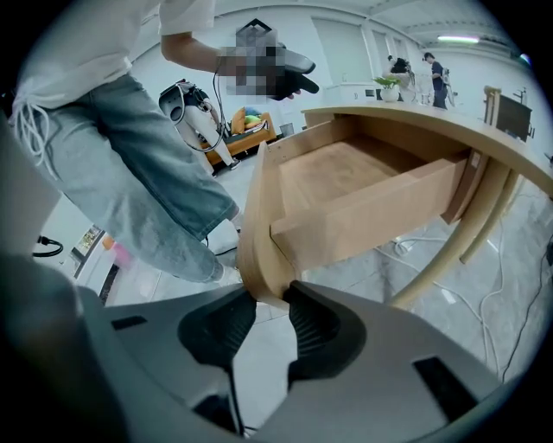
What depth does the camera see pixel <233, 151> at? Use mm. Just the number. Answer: 1725
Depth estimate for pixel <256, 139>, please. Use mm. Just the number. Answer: 1678
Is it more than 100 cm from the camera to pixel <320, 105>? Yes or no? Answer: Yes
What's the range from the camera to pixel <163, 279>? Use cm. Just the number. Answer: 65.8
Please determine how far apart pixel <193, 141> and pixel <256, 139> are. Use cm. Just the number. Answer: 83.6
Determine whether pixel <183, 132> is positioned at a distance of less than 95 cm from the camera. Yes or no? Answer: No
